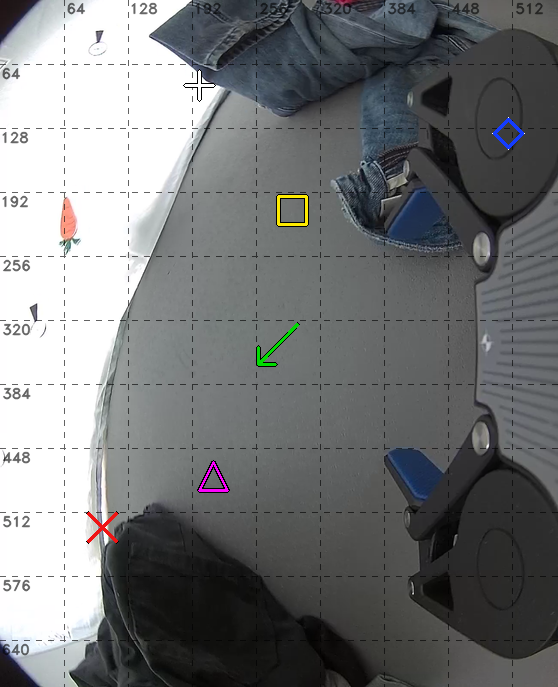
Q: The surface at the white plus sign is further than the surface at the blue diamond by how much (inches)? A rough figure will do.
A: 14 in
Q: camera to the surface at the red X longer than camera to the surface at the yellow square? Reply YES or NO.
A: YES
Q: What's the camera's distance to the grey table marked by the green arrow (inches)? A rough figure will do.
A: 11 in
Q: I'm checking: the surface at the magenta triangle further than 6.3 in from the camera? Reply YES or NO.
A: YES
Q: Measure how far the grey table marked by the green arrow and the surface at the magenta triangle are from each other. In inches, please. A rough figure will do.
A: 5 in
